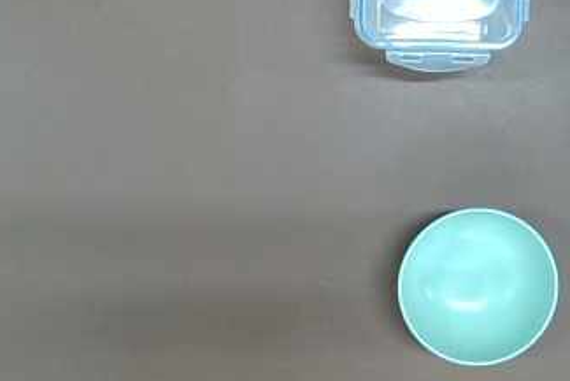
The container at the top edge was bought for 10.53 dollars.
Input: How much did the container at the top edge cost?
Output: 10.53 dollars
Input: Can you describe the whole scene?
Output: A plain grey-brown surface is seen from above, and most of its left side is empty. A mint-green bowl sits at the lower right. A clear plastic container with bluish edges and a clip is partly cut off at the top.
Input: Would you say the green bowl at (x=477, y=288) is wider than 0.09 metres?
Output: Yep
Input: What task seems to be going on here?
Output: No task is clearly under way, as the items are just resting on the surface.
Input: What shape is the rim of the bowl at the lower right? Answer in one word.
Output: Circular
